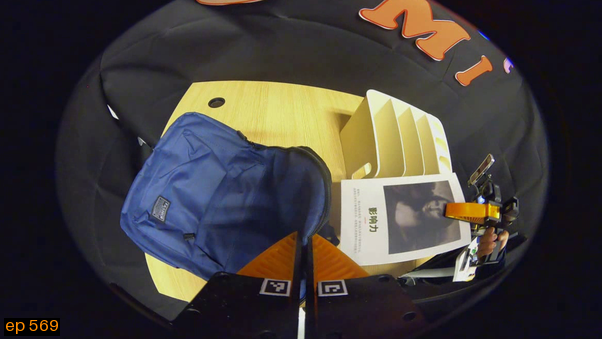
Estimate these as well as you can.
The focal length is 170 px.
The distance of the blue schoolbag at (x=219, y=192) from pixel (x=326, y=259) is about 22.0 cm.
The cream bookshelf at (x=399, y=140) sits 36.2 cm from the camera.
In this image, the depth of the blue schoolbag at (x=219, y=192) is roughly 25.1 cm.
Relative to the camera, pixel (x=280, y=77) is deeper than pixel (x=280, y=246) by 41.0 cm.
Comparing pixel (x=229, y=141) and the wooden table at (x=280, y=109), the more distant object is the wooden table at (x=280, y=109).
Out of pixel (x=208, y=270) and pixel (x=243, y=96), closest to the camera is pixel (x=208, y=270).
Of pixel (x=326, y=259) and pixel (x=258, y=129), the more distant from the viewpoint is pixel (x=258, y=129).
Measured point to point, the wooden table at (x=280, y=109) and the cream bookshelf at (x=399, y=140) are 37.8 cm apart.
